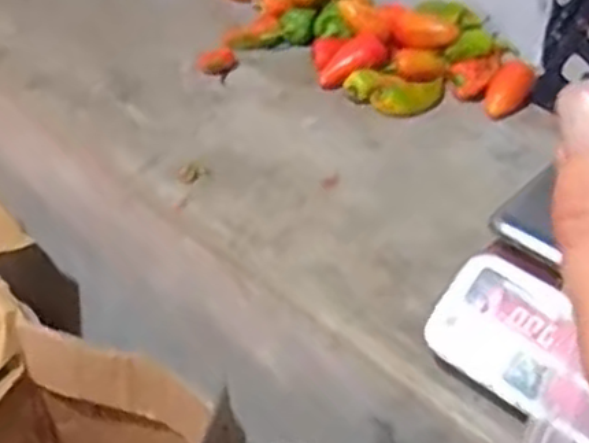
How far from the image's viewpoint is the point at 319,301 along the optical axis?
78.5 cm

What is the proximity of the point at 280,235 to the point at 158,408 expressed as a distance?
0.213 meters

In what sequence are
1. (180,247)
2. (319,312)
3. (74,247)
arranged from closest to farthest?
1. (319,312)
2. (180,247)
3. (74,247)

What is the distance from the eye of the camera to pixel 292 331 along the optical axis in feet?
2.774

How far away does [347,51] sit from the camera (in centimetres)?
101.6

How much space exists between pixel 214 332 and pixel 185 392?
69 mm

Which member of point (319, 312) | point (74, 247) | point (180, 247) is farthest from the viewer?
point (74, 247)

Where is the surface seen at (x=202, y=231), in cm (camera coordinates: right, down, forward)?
(-9.0, 0.9, 83.2)

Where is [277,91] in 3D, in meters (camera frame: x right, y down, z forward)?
(-0.021, -0.153, 1.020)

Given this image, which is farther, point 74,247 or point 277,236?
point 74,247

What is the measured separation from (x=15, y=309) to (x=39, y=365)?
0.066m

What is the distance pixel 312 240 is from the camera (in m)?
0.836

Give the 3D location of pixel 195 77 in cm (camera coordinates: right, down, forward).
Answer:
(-11.8, -17.0, 101.5)

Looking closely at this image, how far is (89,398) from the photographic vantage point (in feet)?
2.883

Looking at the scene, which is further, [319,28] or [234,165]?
[319,28]

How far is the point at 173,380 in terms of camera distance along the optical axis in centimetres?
84.9

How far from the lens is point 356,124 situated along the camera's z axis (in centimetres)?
96.4

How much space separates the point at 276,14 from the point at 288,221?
0.348 meters

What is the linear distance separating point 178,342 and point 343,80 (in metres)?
0.352

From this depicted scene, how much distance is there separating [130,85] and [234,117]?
0.401ft

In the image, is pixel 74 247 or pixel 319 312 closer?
pixel 319 312

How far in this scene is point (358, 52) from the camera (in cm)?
101.0

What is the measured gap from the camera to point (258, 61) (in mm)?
1048
